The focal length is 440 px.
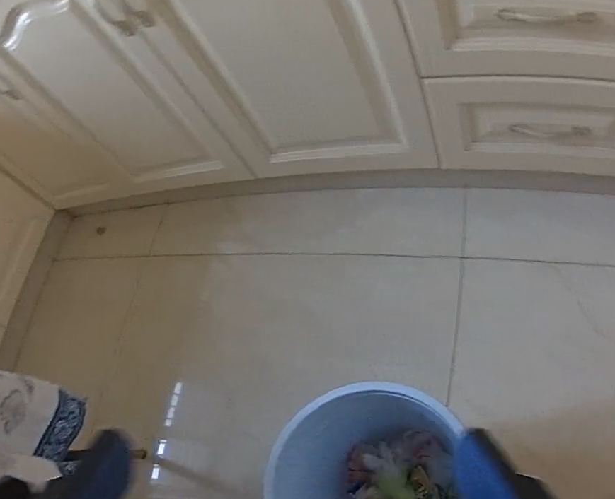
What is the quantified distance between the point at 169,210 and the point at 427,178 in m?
0.669

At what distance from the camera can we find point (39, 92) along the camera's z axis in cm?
77.6

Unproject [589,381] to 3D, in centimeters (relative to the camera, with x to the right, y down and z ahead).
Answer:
(46.7, 19.7, 58.4)

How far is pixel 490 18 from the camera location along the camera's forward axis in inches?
19.53

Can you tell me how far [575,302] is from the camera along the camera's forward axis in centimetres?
65.8

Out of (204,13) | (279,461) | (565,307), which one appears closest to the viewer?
(279,461)

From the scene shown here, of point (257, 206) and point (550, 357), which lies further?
point (257, 206)

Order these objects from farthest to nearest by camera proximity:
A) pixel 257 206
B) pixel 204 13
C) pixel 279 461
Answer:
pixel 257 206
pixel 204 13
pixel 279 461

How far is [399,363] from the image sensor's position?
2.374 feet

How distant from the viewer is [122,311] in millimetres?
1026

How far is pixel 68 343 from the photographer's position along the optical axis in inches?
41.48

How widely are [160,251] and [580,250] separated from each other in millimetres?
954

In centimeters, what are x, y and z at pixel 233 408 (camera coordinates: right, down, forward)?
(-14.2, 30.3, 78.9)

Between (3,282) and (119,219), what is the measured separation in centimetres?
42.1

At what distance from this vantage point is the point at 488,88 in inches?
23.80

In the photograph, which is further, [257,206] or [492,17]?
[257,206]

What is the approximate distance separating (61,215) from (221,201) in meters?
0.641

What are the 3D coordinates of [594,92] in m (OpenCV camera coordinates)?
(0.434, -0.257, 0.534)

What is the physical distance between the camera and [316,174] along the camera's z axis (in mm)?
928

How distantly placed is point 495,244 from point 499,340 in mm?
186

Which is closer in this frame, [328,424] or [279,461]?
[279,461]

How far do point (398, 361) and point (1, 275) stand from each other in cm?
114.3

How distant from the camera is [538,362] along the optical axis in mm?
634
